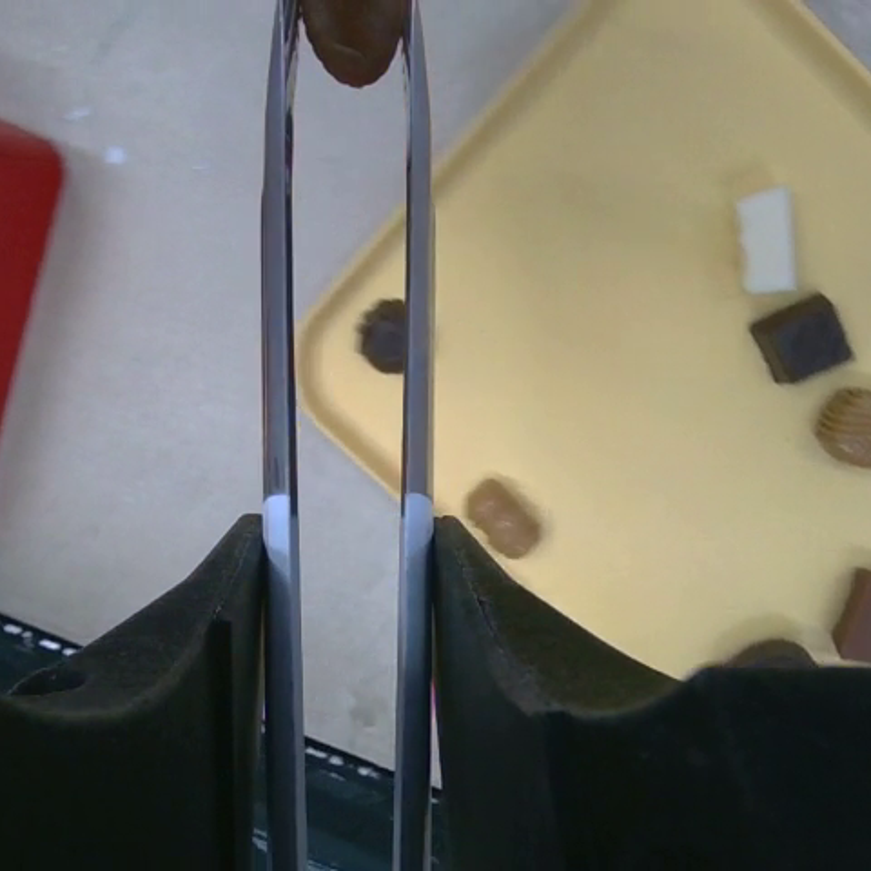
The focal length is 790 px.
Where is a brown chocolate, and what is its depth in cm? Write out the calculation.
Position in the image: (496, 508)
Endpoints: (477, 487), (530, 550)
Span in the image = √((530 - 477)² + (550 - 487)²) = 82 px
True span ≈ 3.3 cm
Depth = focal length × true span / span in the image = 790 × 3.3 / 82 = 31.8 cm
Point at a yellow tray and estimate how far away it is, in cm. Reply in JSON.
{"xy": [608, 398], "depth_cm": 31.0}
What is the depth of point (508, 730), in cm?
7.4
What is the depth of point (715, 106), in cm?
27.4
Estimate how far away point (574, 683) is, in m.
0.073
